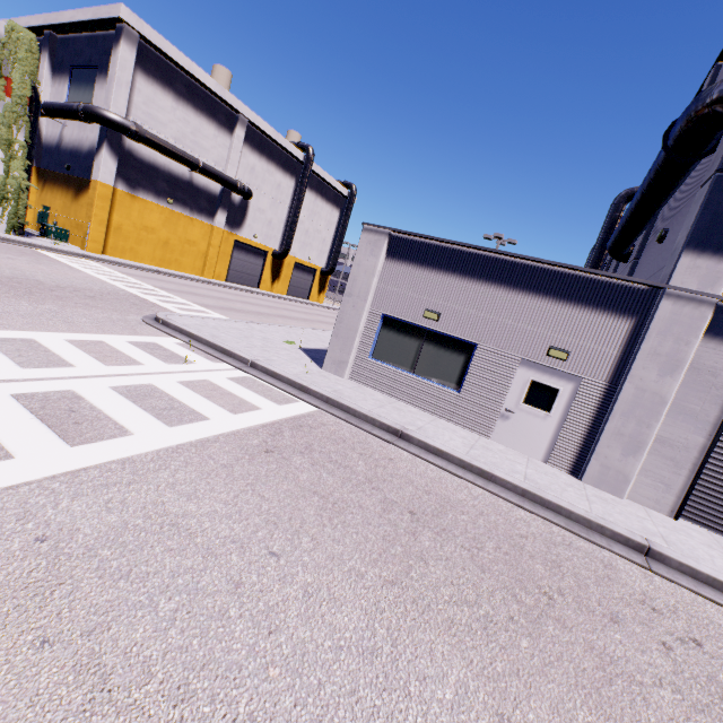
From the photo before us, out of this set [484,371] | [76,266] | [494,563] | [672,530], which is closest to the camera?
[494,563]

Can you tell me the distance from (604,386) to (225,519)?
351 inches

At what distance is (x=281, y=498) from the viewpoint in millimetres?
5059

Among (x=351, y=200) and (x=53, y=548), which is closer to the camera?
(x=53, y=548)

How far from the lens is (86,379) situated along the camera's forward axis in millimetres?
6848

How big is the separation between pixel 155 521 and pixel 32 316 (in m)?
8.79

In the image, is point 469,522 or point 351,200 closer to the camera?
point 469,522

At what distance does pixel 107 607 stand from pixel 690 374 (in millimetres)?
10898

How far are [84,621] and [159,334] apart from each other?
9.98 metres

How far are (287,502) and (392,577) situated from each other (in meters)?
1.70

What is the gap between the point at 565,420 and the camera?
9227 mm

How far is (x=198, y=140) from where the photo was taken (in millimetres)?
30547

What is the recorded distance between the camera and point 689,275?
7.92m

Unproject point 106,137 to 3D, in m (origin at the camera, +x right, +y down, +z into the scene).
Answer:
(-17.42, -15.33, 24.72)

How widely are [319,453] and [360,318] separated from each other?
578cm

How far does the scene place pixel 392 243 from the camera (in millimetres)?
11250

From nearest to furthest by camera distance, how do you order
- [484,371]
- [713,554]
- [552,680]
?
[552,680], [713,554], [484,371]

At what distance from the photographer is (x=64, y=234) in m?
27.5

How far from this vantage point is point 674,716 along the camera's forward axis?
3.55 meters

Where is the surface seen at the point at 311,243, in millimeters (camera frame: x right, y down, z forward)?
(-6605, -15512, 47500)

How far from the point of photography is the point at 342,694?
2844mm

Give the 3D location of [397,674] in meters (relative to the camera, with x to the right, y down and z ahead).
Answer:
(0.31, 2.71, 3.12)

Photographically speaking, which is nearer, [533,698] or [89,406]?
[533,698]
